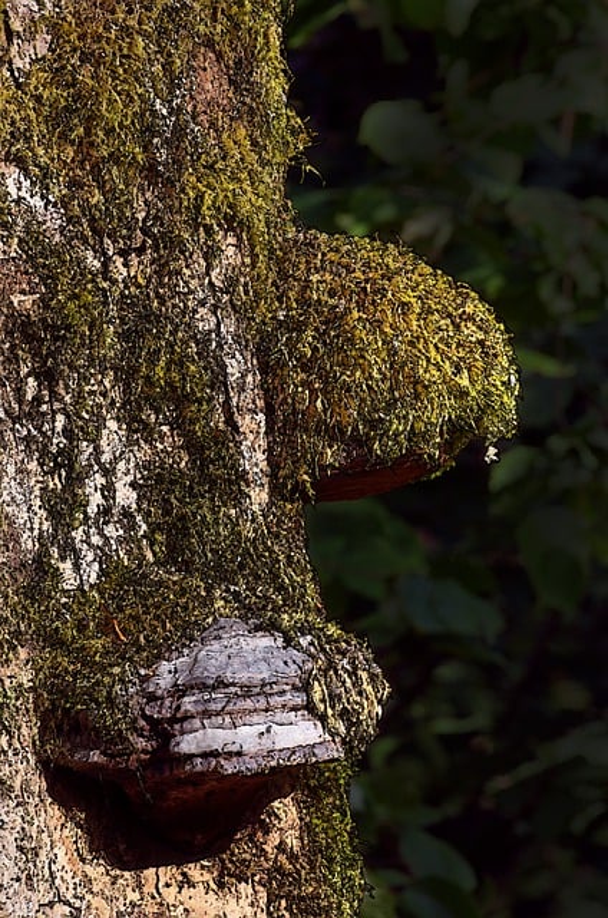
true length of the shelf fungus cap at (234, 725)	0.19 m
